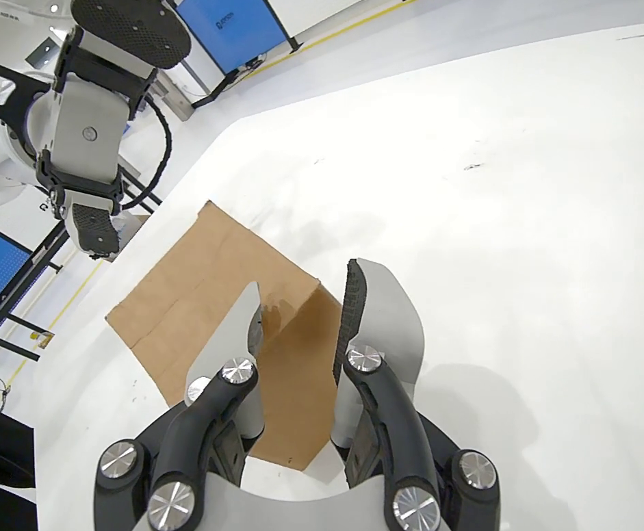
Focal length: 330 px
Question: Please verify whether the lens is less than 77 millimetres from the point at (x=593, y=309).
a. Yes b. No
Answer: b. No

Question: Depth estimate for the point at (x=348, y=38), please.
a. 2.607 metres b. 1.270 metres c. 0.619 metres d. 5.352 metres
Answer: a. 2.607 metres

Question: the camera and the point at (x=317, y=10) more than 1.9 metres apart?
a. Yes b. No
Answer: a. Yes

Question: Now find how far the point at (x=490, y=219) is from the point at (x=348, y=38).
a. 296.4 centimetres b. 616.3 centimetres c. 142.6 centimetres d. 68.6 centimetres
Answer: a. 296.4 centimetres

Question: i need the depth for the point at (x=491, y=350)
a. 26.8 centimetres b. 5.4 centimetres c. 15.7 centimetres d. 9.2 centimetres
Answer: c. 15.7 centimetres

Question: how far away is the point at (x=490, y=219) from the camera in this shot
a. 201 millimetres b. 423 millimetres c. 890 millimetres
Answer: a. 201 millimetres

